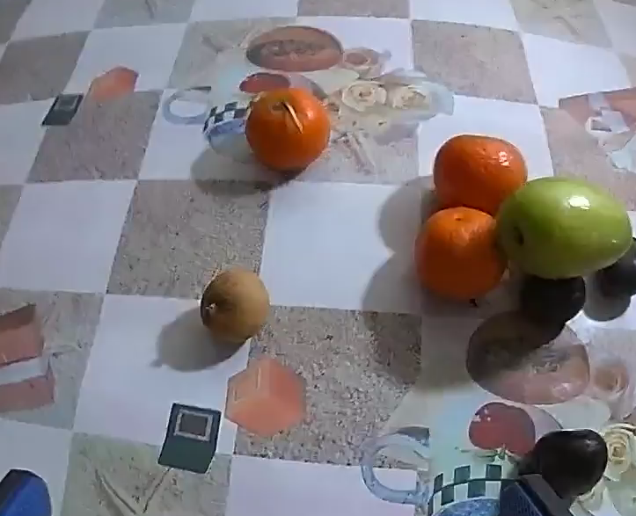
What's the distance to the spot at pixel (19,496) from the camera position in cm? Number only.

8.5

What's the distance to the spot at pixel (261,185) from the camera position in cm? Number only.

24.4

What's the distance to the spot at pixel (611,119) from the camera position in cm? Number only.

25.9

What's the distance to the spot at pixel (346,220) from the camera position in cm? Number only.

23.3

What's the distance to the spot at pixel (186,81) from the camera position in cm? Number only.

28.0

